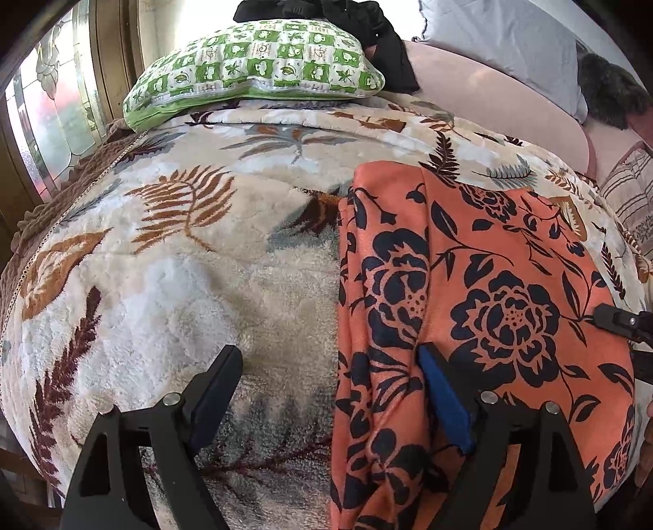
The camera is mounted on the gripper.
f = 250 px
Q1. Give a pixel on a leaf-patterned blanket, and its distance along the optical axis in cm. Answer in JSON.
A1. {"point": [183, 294], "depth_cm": 13}

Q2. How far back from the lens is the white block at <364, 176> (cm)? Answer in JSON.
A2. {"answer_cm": null}

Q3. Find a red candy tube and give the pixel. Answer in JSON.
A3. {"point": null}

